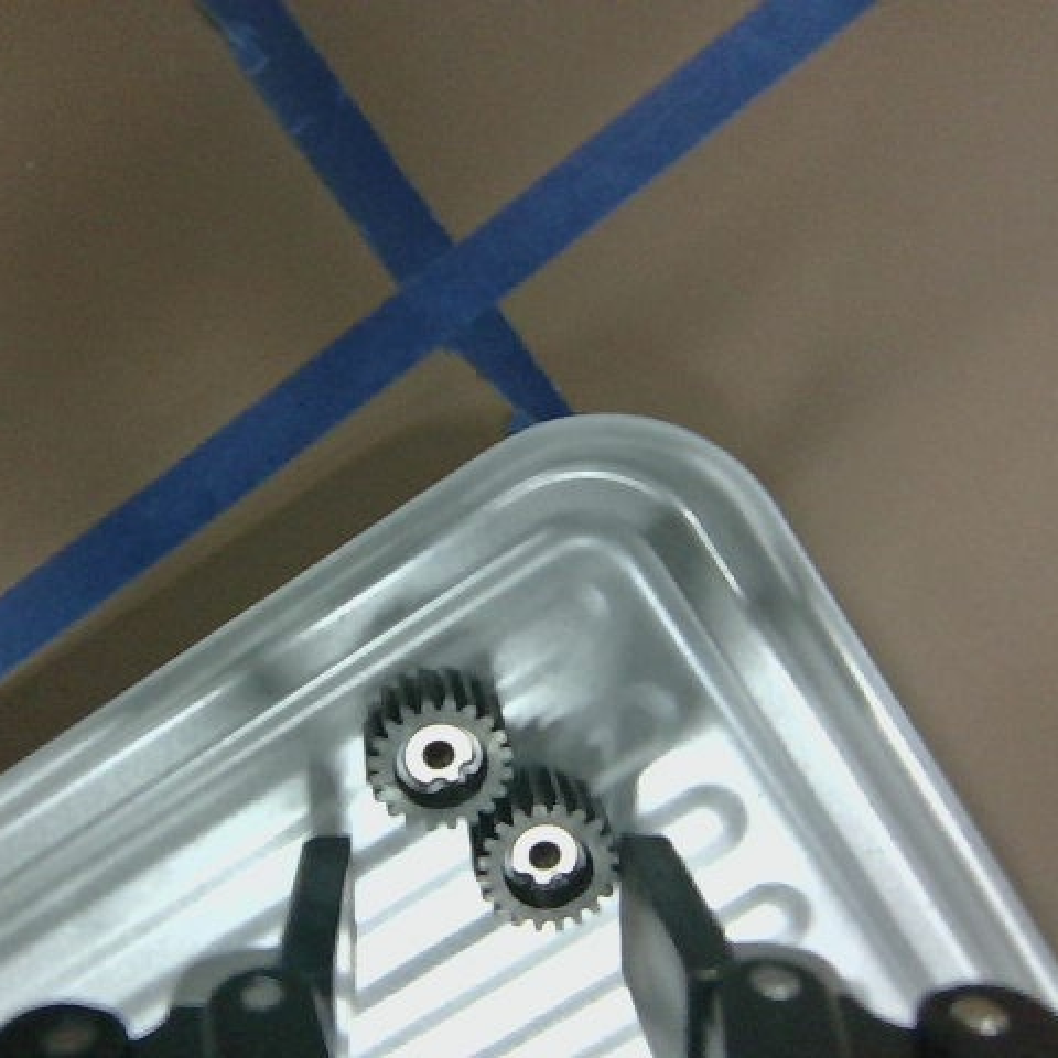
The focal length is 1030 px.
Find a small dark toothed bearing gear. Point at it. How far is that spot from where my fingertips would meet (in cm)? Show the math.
Where the fingertips would meet: at (485, 898), depth ≈ 16.0 cm
Small dark toothed bearing gear: at (437, 739), depth ≈ 14.6 cm
Forward = object depth − fingertip depth = 14.6 − 16.0 = -1.4 cm
Right of the fingertips ≈ -0.8 cm
Down from the fingertips ≈ -2.8 cm
Straight-line distance = √(forward² + right² + down²) = √((-1.4)² + (-0.8)² + (-2.8)²) = 3.2 cm
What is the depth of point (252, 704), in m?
0.15
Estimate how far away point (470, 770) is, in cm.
14.6
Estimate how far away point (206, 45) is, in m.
0.14
